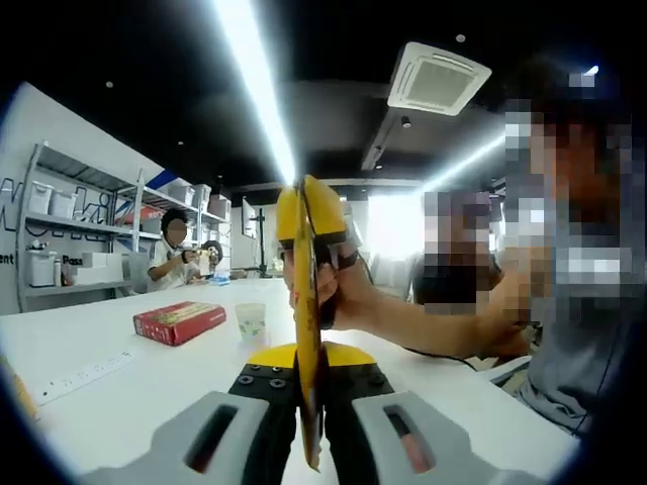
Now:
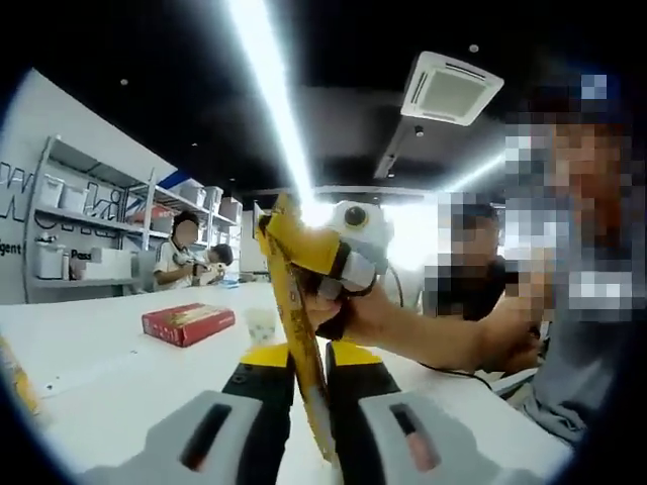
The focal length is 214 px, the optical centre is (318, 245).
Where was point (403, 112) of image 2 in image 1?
[390, 103]
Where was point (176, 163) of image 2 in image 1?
[163, 163]
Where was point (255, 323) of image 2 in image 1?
[245, 319]
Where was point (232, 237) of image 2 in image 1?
[221, 235]
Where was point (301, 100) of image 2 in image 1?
[288, 95]
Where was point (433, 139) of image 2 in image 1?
[420, 130]
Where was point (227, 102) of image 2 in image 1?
[213, 99]
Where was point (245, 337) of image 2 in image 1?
[235, 333]
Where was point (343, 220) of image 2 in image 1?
moved
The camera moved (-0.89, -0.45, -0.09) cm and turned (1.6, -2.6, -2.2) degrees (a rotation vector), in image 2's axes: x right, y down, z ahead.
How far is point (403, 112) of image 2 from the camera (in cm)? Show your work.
Match in image 1: (390, 103)
Lens distortion: too large to triangulate
Estimated depth ≈ 186.0 cm
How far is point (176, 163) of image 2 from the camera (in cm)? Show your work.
Match in image 1: (163, 163)
Lens distortion: too large to triangulate
Estimated depth ≈ 293.2 cm
